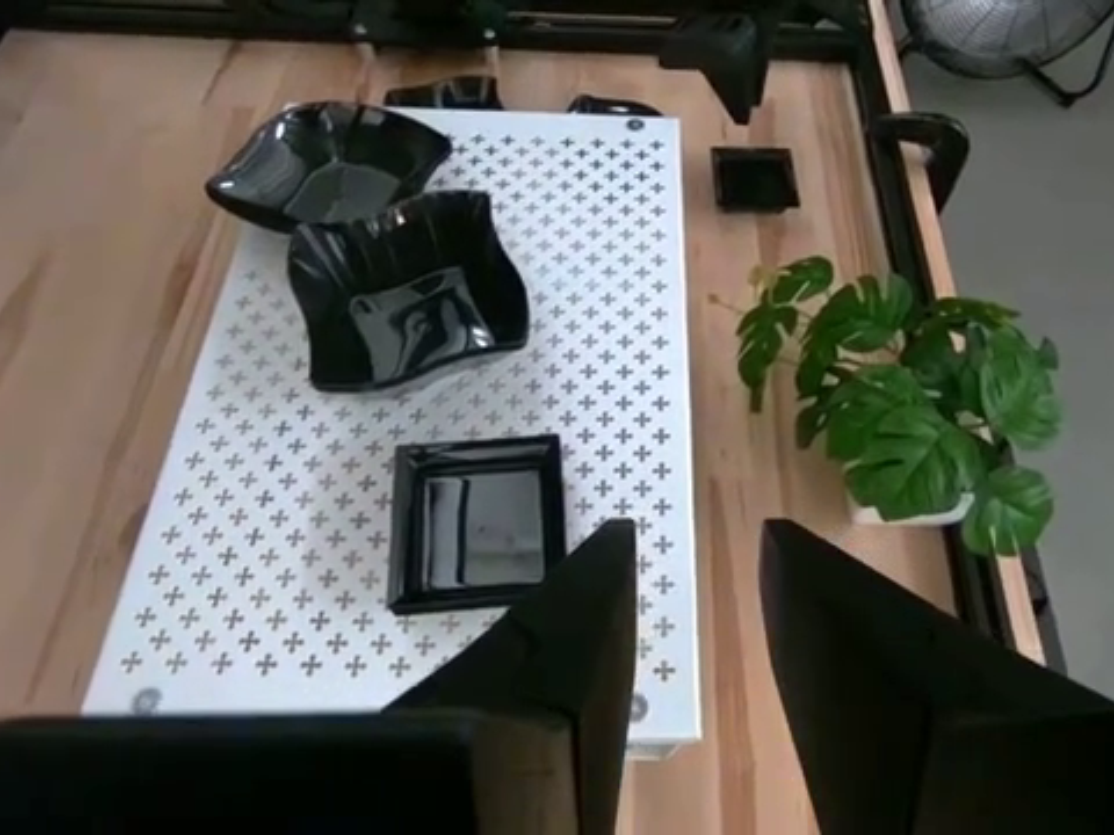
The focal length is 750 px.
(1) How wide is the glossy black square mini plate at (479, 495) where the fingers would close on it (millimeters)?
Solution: 61 mm
